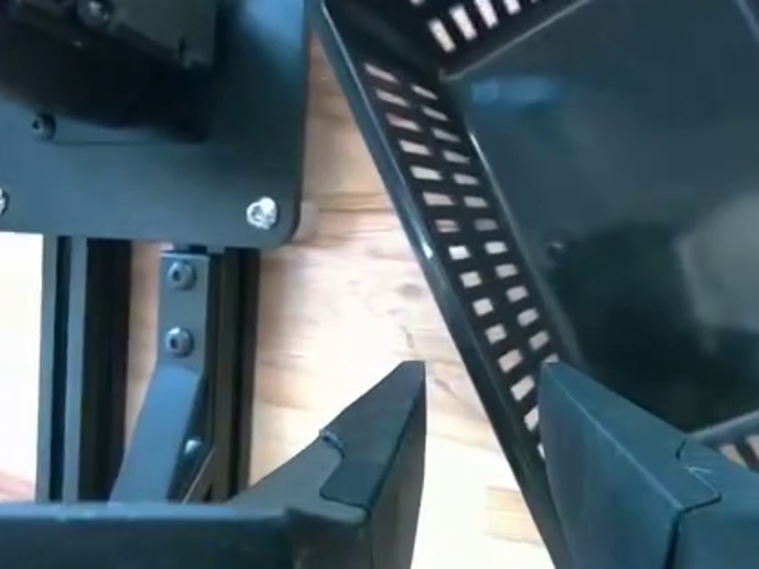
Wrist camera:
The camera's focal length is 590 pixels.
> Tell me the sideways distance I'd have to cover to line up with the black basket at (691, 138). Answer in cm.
6.0 centimeters to the right.
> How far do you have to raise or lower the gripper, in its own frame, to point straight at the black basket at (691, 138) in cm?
3.9 centimeters up.
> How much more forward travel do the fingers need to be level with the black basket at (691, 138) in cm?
7.0 centimeters.
